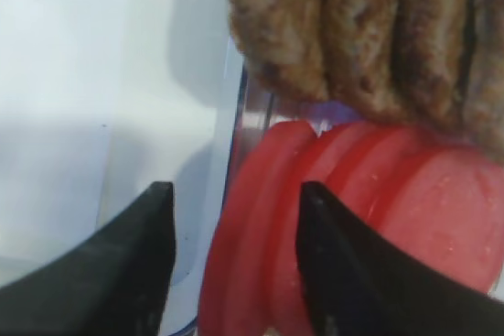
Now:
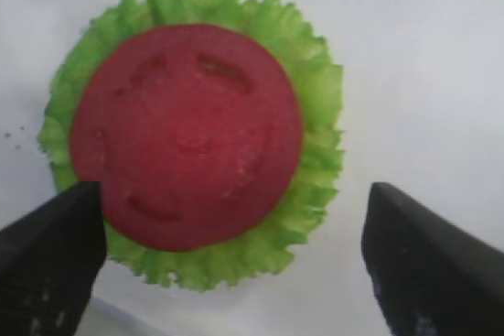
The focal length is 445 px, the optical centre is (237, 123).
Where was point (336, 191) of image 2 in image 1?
out of view
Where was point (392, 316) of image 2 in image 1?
on the gripper
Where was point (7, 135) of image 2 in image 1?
out of view
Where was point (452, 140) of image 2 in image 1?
out of view
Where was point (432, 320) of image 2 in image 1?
on the gripper
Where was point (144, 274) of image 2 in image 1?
out of view
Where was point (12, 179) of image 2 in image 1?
out of view
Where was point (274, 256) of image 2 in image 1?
out of view
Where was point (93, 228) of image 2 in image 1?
on the gripper
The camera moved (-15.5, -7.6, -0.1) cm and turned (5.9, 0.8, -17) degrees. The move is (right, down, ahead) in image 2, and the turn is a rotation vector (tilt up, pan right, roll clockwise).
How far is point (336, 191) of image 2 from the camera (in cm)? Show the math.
In image 1: out of view, so can't triangulate
Estimated depth ≈ 16.8 cm
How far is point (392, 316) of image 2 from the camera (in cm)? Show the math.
In image 1: it moves with the camera, so can't triangulate
Estimated depth ≈ 10.5 cm
